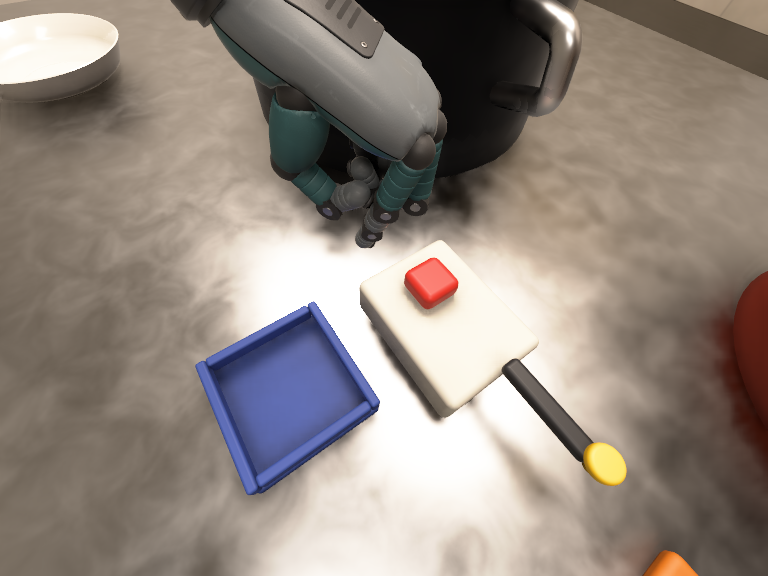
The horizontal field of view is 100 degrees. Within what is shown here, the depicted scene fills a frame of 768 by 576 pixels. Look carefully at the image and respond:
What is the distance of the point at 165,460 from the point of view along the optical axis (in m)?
0.301

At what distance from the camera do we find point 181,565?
0.263m

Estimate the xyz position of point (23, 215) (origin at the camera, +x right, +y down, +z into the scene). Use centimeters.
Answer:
(-49.7, -10.0, 44.5)

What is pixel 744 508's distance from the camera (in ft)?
0.983

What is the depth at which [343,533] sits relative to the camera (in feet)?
0.913

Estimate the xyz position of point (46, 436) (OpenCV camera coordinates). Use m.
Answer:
(-0.321, 0.141, 0.307)

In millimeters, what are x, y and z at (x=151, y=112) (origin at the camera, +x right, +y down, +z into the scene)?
(-416, -314, 578)

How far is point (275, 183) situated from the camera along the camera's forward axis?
1.630ft

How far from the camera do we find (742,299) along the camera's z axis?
1.357ft

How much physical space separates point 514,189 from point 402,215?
0.190 meters

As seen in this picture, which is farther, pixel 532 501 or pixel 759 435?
pixel 759 435

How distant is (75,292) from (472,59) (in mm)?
545

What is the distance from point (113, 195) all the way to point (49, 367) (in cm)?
25.8

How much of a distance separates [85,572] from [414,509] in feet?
0.886

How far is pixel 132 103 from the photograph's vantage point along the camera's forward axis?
0.590 metres

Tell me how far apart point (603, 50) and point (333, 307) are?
36.29 inches

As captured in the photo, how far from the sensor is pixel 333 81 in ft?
0.426

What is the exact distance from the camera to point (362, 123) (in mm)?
139

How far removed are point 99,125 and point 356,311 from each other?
57.2 cm

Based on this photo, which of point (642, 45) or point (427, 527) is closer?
point (427, 527)

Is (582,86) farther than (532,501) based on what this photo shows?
Yes

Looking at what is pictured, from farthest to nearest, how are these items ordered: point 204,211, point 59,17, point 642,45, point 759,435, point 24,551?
point 642,45 → point 59,17 → point 204,211 → point 759,435 → point 24,551

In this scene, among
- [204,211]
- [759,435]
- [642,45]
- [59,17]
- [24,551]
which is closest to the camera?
[24,551]
